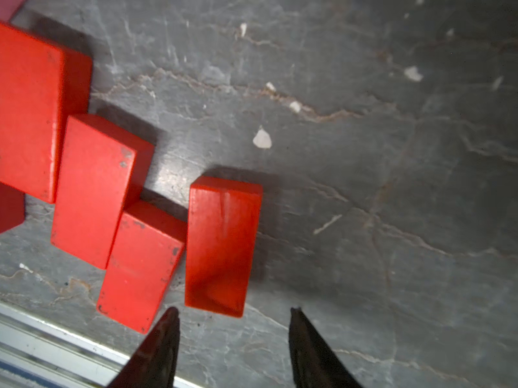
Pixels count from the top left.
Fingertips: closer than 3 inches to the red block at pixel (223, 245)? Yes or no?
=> Yes.
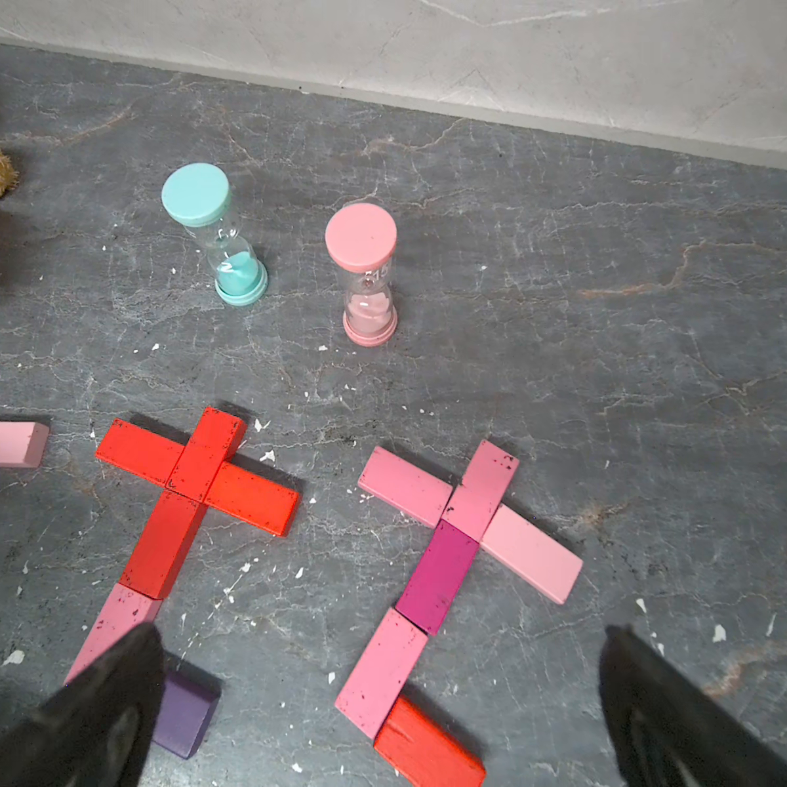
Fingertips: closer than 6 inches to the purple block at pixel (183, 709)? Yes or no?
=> No.
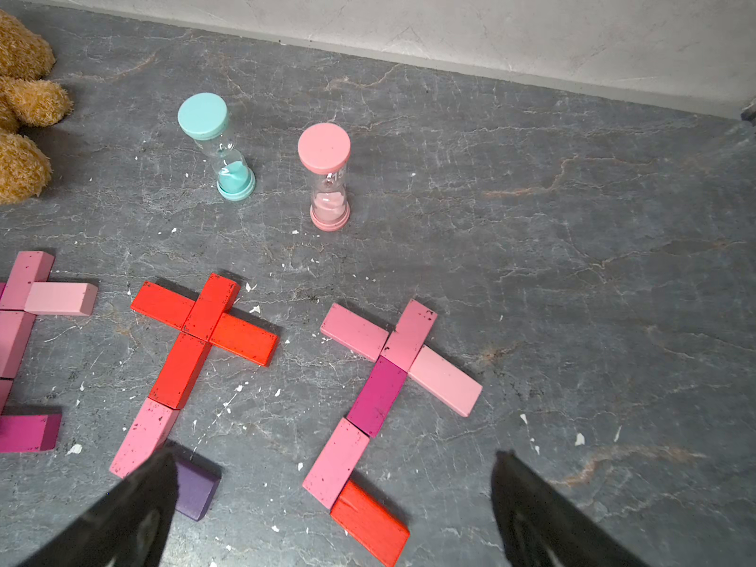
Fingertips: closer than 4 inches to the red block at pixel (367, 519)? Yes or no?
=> No.
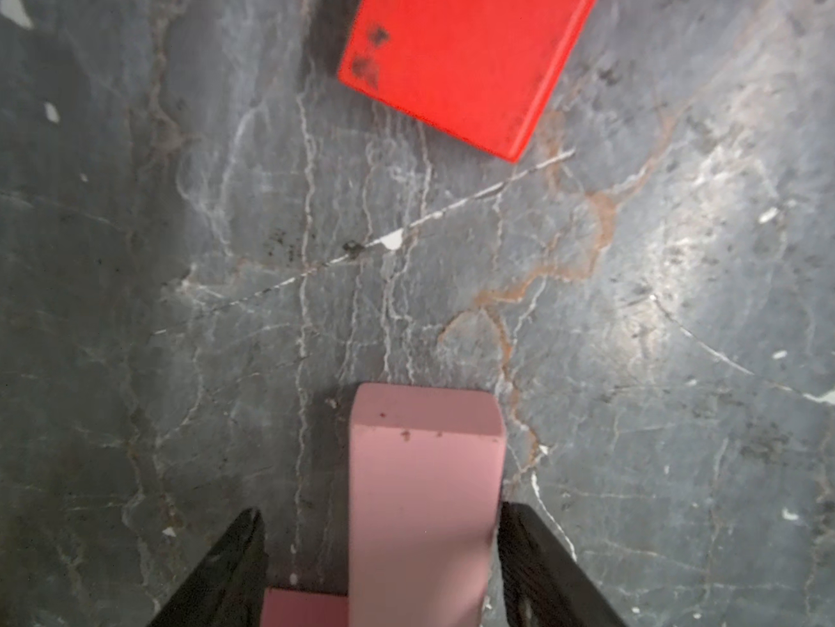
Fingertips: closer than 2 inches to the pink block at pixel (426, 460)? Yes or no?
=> Yes.
